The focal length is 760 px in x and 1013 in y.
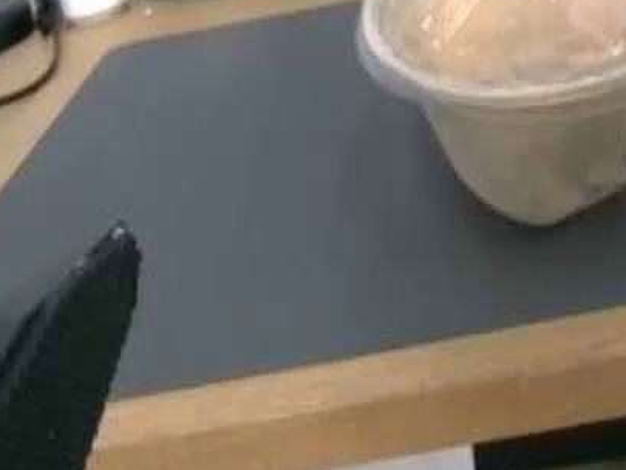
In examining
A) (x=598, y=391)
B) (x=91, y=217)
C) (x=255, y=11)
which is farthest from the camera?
(x=255, y=11)

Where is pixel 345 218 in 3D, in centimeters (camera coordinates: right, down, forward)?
(1.5, -0.6, 33.0)

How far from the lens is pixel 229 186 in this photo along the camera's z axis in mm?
380

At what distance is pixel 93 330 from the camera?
0.11 m

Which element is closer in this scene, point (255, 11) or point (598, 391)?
point (598, 391)

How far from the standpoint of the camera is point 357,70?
474 millimetres

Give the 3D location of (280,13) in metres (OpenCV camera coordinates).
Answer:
(-0.026, -0.139, 0.620)

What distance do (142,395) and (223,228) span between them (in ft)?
0.31

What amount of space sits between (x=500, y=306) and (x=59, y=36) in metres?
0.55

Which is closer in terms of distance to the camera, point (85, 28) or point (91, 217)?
point (91, 217)

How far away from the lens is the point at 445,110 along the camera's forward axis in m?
0.26

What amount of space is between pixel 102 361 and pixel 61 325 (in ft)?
0.04

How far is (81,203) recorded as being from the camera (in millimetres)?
399

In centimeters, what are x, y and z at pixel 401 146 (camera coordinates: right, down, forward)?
(4.5, -3.4, 37.5)

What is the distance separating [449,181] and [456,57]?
0.197 ft

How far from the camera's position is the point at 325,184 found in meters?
0.36

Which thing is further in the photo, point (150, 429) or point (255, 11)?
point (255, 11)

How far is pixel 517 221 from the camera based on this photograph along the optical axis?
0.967 ft

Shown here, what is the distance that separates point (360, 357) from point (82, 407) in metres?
0.16

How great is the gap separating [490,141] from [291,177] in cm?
13.5

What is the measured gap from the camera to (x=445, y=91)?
257 mm

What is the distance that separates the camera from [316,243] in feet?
1.04

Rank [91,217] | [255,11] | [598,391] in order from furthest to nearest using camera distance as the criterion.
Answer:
1. [255,11]
2. [91,217]
3. [598,391]
